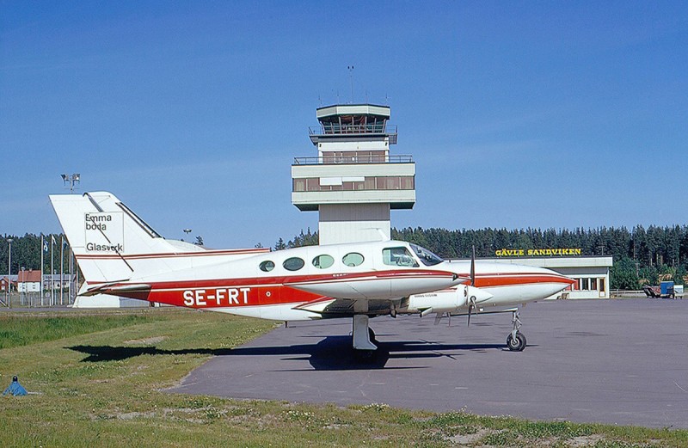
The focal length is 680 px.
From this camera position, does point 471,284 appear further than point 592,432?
Yes

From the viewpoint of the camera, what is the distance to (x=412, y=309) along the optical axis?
59.2ft

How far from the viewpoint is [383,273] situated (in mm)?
16562

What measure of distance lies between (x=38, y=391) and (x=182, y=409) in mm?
3977

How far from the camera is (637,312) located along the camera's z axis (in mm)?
38656

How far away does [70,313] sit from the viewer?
5203cm

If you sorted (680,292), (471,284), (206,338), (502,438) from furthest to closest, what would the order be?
(680,292) → (206,338) → (471,284) → (502,438)

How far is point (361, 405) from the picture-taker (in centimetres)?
1184

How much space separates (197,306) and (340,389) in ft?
21.4

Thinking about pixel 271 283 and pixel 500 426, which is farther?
pixel 271 283

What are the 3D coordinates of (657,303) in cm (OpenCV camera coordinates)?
(2443, 617, 5297)

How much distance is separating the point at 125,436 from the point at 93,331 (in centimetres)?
2372

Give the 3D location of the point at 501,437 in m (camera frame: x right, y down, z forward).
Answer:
(2.13, 2.88, 9.18)

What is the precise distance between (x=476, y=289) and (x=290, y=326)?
15.2 meters

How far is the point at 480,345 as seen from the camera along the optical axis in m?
20.8

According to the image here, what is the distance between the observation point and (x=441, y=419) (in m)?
10.3

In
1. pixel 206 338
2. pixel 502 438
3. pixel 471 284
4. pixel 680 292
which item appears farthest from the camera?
pixel 680 292

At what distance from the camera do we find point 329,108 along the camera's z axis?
62281 millimetres

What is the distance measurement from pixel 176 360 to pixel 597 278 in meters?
62.6

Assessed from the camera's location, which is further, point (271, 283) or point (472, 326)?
point (472, 326)

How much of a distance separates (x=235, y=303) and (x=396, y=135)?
152ft

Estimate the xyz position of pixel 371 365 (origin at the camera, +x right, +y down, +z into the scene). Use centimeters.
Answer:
(68, 355, 1712)

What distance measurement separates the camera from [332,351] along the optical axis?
2009 cm
